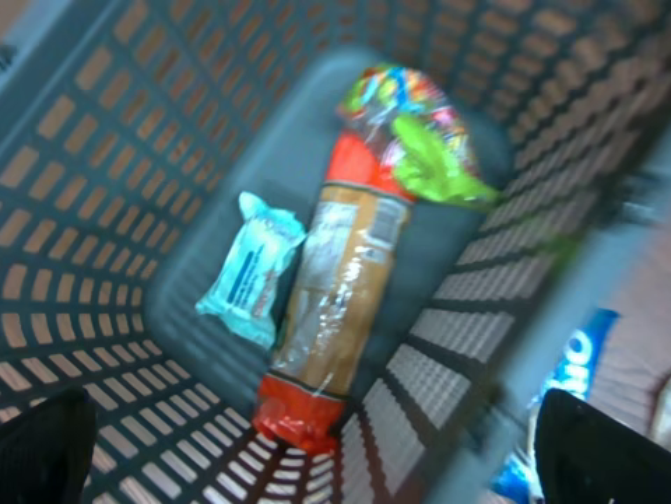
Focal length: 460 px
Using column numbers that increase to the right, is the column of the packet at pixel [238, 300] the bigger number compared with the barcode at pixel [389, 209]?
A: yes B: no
B: no

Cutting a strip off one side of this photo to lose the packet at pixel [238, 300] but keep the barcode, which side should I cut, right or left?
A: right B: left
B: left

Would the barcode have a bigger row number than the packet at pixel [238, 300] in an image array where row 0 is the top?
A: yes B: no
B: no

